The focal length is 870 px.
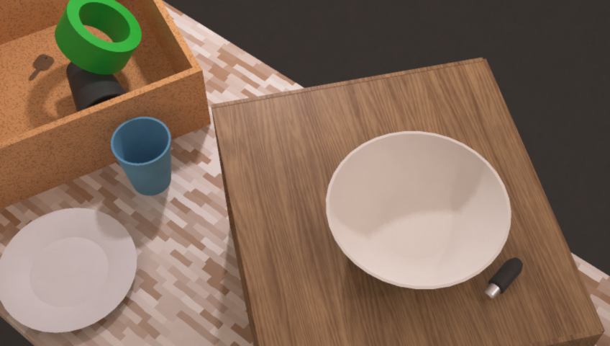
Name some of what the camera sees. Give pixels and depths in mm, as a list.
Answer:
- cup (144, 148): 1199 mm
- key (42, 65): 1323 mm

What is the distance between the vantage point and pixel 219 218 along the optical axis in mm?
1178

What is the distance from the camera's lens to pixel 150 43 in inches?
53.15

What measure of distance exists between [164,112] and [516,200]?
0.528 m

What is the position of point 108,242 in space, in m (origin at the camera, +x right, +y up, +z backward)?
(-0.259, -0.092, -1.148)

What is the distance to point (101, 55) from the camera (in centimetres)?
119.3

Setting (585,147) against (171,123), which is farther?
(585,147)

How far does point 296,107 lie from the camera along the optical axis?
37.38 inches

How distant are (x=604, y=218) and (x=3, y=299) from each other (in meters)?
1.463

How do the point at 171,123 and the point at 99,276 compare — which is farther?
the point at 171,123

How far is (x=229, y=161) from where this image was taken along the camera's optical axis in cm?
91.1

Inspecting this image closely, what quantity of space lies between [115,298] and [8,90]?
40.2 cm

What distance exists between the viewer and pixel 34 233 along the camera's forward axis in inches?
45.37

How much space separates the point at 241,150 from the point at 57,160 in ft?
1.191

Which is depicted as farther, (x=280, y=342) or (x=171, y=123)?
(x=171, y=123)

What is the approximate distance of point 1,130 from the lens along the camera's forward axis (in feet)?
4.129

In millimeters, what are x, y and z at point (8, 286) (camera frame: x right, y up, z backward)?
(-378, -145, -1109)

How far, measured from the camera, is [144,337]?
1.083 meters
